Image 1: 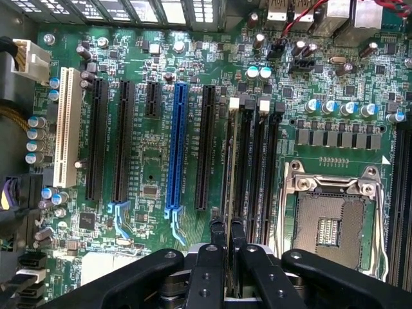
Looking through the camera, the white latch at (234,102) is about 17.2 centimeters away.
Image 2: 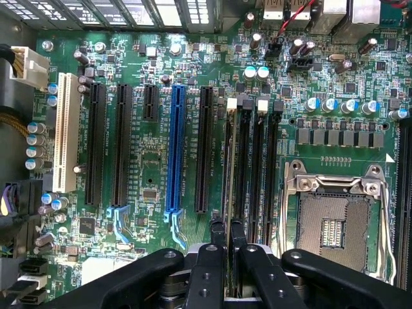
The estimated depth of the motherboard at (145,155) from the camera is 19.3 centimeters.
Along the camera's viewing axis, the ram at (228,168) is 18.6 centimeters out.
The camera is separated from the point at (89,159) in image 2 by 18.4 centimeters.
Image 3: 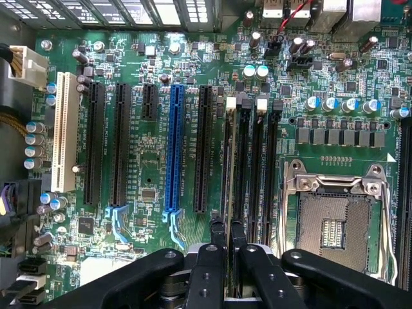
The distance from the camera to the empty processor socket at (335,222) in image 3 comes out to 18.1 centimeters.
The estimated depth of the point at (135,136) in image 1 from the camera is 19.4 centimeters.
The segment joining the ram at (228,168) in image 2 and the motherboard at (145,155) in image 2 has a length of 6.4 centimeters.
